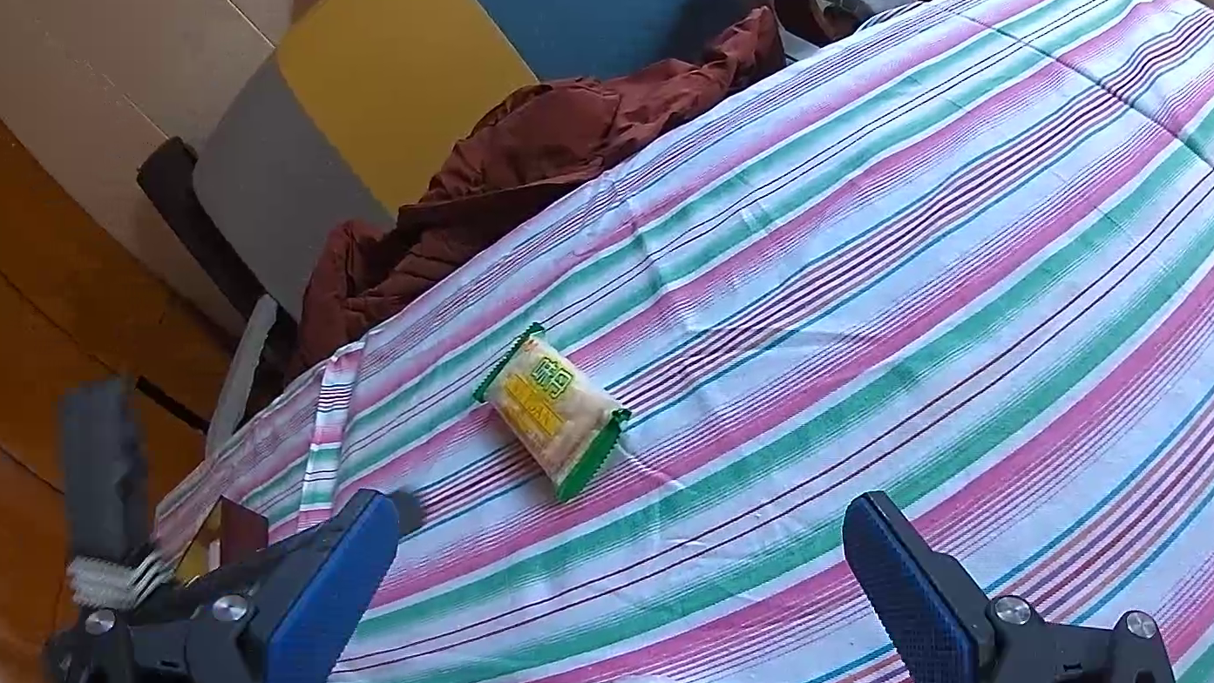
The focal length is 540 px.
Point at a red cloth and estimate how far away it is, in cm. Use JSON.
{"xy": [552, 136], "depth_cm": 51.4}
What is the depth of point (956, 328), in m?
0.202
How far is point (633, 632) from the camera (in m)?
0.201
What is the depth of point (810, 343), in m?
0.242
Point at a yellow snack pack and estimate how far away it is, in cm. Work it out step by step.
Pixel: (542, 395)
Opposite edges: (522, 442), (586, 376)
Size in the image = sqrt((586 - 522)^2 + (442 - 376)^2) = 92 px
Actual size: about 5.0 cm
Distance from the camera = focal length * actual size / size in the image = 540 * 5.0 / 92 = 29.3 cm
